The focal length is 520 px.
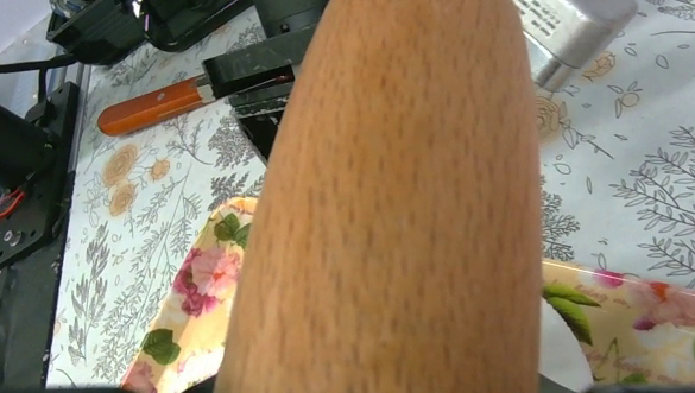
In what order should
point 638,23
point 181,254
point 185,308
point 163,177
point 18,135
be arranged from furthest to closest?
point 18,135
point 163,177
point 181,254
point 185,308
point 638,23

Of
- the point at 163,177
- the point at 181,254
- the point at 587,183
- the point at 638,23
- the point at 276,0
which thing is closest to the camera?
the point at 276,0

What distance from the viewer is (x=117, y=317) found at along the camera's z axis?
341mm

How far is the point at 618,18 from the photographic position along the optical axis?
131mm

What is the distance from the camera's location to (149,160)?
0.413 m

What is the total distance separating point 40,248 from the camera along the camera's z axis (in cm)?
43.0

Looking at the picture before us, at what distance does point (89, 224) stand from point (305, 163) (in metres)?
0.408

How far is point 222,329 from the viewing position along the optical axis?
0.284 m

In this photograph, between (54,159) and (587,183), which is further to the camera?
(54,159)

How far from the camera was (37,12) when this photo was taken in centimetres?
71.5

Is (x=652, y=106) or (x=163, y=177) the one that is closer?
(x=652, y=106)

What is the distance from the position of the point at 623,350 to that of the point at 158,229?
299 mm

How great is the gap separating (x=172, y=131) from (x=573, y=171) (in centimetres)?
30.6

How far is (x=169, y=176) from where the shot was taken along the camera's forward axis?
15.32 inches

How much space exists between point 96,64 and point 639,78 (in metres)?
0.494

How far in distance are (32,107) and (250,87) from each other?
438 millimetres

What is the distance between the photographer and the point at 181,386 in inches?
10.95

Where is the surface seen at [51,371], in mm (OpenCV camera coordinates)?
(-199, 118, 350)

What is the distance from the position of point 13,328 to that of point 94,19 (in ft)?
0.913

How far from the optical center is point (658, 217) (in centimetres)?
19.7

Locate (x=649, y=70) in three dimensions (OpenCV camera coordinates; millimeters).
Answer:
(139, -58, 231)

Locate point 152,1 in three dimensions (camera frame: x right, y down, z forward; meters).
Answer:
(-0.170, -0.170, 0.475)

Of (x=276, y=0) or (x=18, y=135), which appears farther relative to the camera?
(x=18, y=135)
